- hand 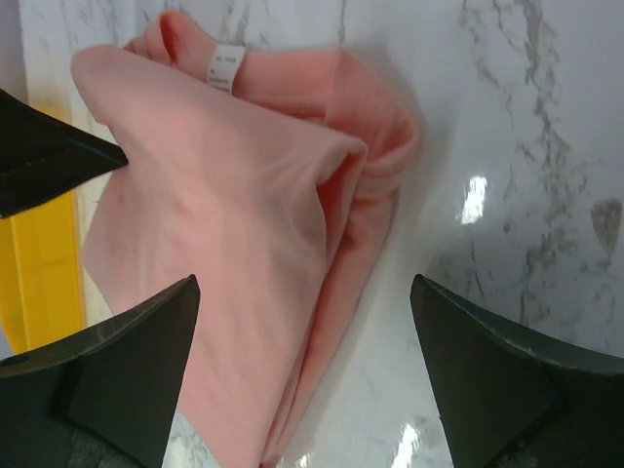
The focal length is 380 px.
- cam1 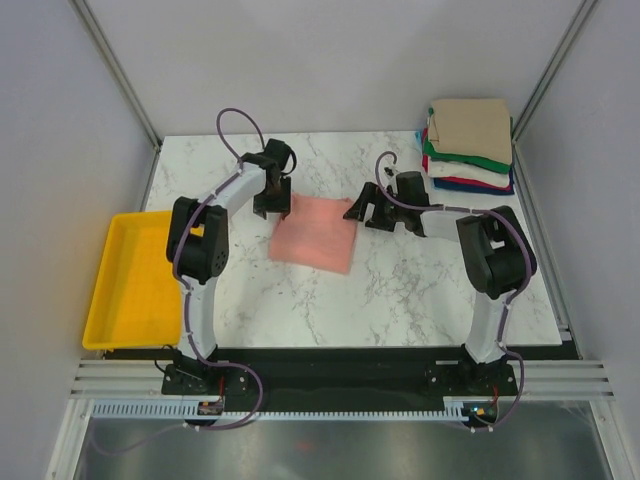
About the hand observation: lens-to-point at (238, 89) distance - 7.9 inches
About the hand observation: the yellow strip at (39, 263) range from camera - 17.9 inches
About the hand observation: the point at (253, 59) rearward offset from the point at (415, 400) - 1.3 inches
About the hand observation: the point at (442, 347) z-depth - 4.7 inches
